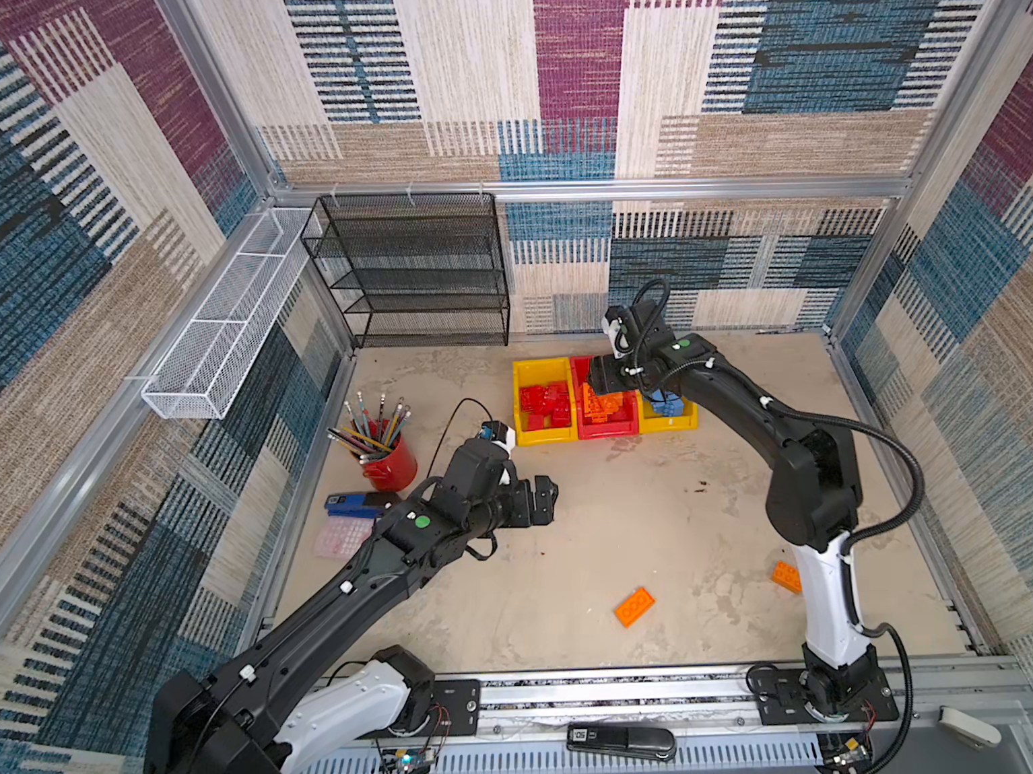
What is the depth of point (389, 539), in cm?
52.9
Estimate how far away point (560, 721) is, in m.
0.741
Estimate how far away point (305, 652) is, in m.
0.440
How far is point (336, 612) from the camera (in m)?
0.464
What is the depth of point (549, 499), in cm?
70.2
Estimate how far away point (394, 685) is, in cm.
62.0
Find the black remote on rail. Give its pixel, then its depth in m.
(598, 740), 0.688 m
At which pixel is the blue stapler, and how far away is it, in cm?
(347, 505), 92.4 cm
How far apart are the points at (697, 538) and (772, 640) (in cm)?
19.1
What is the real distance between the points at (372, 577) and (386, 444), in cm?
48.0
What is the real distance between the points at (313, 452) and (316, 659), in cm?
74.1
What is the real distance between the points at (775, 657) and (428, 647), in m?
0.549
